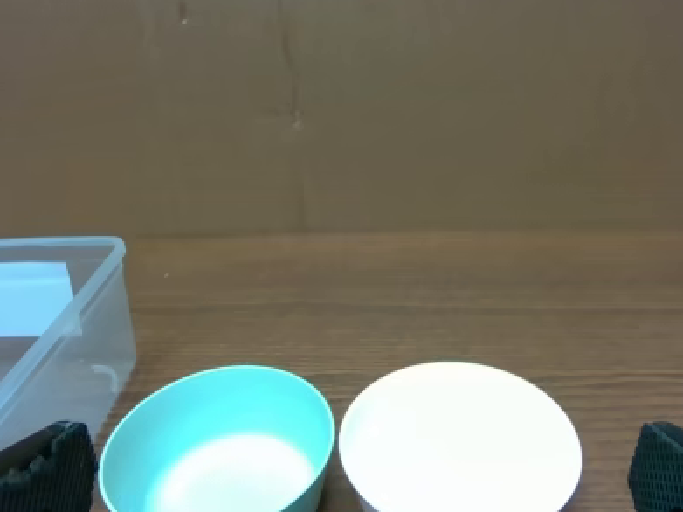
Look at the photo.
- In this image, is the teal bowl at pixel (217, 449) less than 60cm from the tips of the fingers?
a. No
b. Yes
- b.
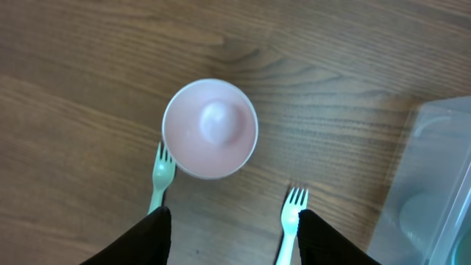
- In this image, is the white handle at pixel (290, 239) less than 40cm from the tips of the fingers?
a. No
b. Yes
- b.
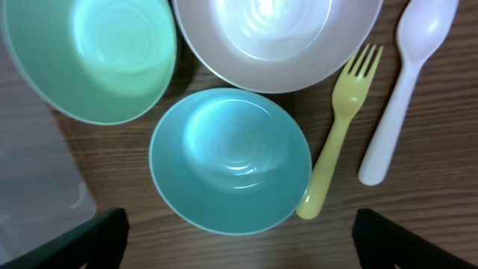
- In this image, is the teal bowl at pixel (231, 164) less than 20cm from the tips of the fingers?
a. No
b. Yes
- b.
